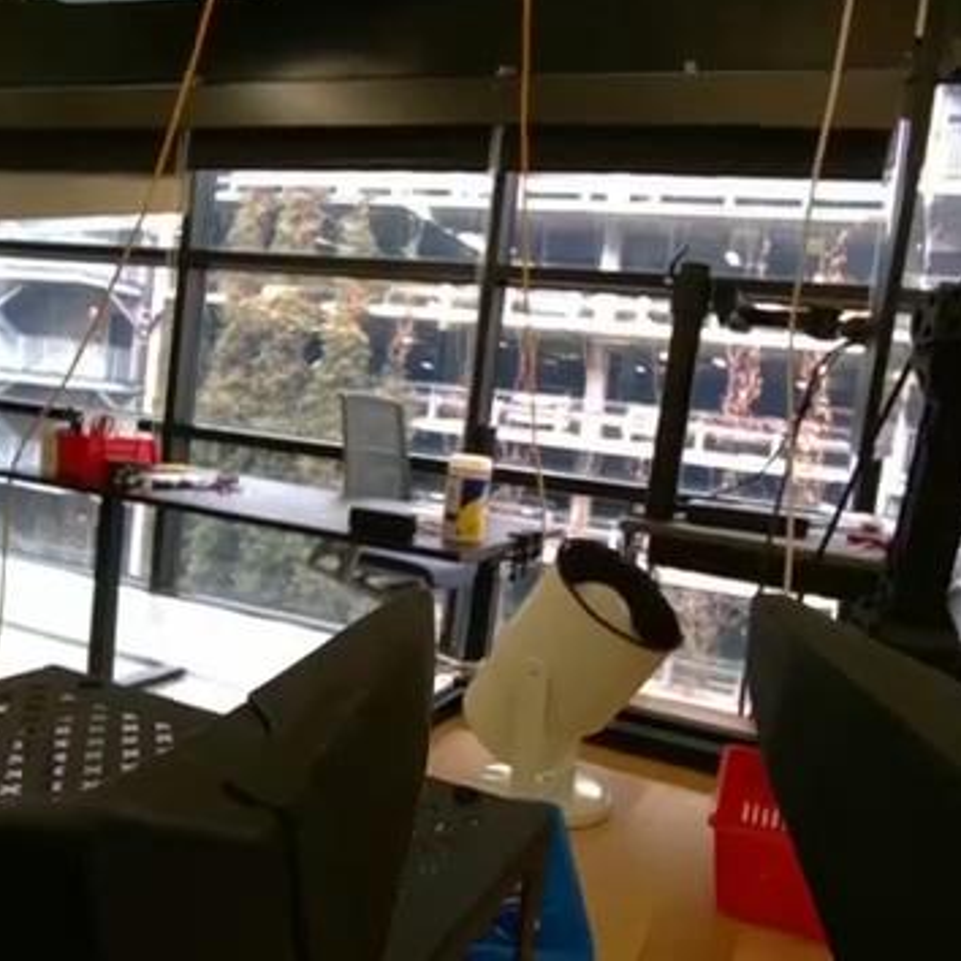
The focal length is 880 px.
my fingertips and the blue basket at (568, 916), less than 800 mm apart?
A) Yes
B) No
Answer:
A
